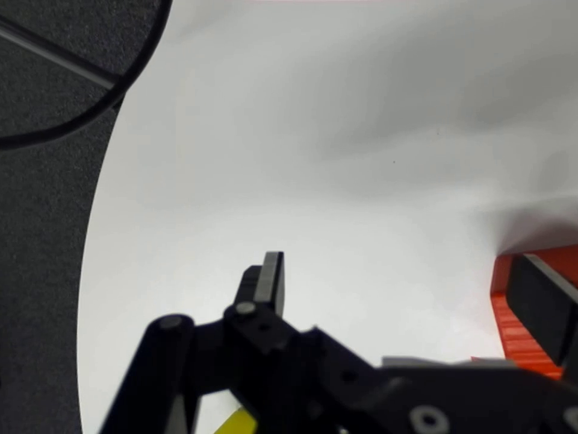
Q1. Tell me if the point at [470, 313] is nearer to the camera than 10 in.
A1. Yes

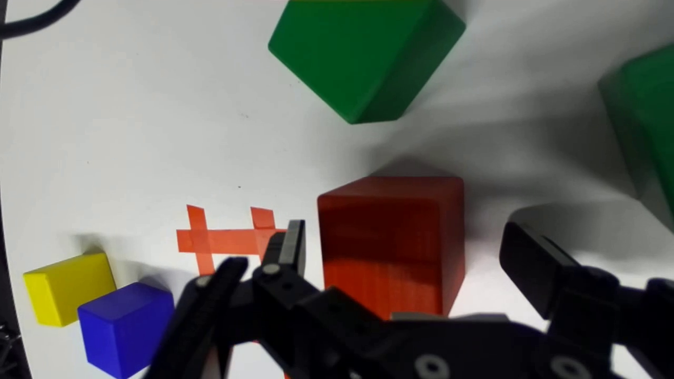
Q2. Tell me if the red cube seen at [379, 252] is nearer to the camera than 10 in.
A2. Yes

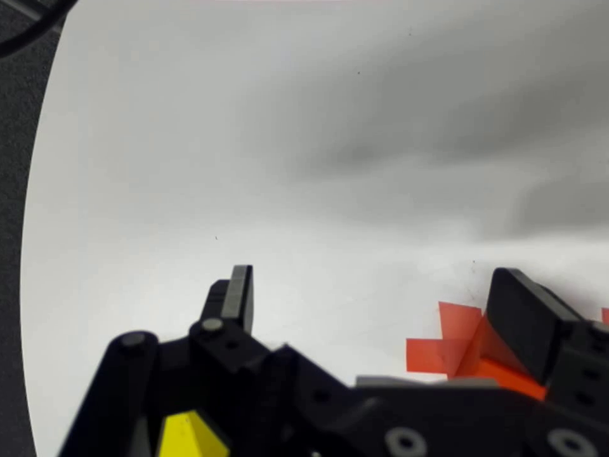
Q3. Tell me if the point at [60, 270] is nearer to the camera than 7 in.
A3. No

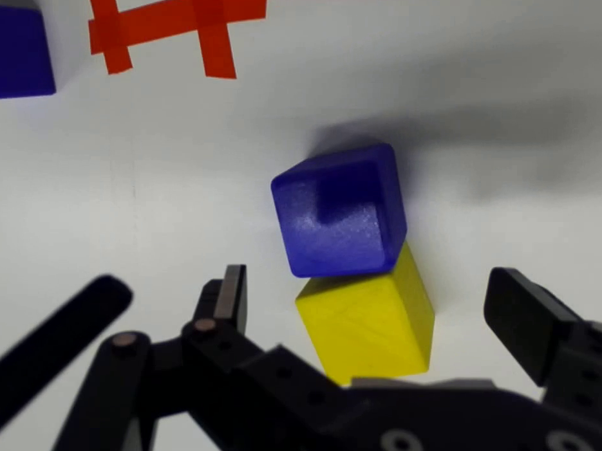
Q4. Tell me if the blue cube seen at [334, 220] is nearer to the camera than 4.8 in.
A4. No

